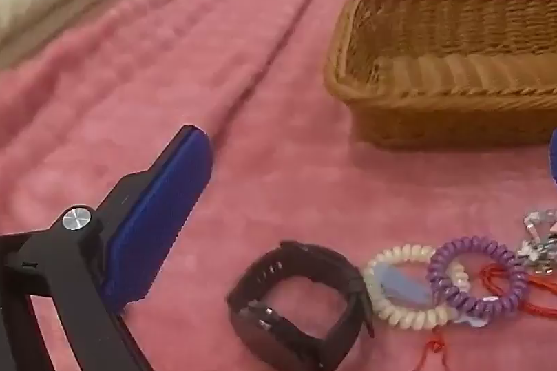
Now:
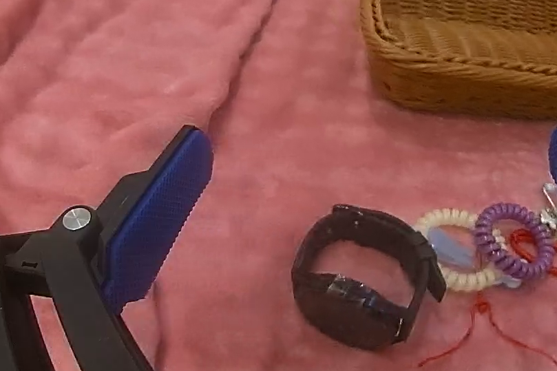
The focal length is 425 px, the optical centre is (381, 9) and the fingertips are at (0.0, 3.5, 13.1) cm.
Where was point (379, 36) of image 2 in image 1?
[337, 80]
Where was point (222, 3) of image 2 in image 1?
[218, 66]
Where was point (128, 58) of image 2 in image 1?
[131, 119]
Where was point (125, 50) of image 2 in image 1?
[129, 113]
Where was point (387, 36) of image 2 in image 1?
[345, 79]
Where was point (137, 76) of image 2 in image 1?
[137, 134]
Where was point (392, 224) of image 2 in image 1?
[330, 258]
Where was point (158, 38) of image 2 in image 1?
[159, 101]
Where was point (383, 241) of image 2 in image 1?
[330, 276]
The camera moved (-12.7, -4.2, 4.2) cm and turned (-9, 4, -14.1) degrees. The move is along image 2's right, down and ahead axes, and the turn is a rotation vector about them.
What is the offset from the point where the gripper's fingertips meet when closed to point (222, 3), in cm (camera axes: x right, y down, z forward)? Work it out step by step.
Match in image 1: (218, 66)
Lens distortion: too large to triangulate
Depth ≈ 34.7 cm
Right of the camera ≈ -13.6 cm
Down from the camera ≈ -0.5 cm
Offset = (right, down, depth) - fingertips = (-13.6, -0.5, 34.7) - (0.0, 3.5, 13.1) = (-13.6, -4.0, 21.6) cm
Would closing now pinch that exact spot? no
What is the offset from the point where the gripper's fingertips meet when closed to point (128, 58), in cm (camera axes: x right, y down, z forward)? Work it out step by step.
Match in image 1: (131, 119)
Lens distortion: too large to triangulate
Depth ≈ 26.0 cm
Right of the camera ≈ -17.9 cm
Down from the camera ≈ 3.4 cm
Offset = (right, down, depth) - fingertips = (-17.9, 3.4, 26.0) - (0.0, 3.5, 13.1) = (-17.9, -0.1, 12.9) cm
Would closing now pinch that exact spot? no
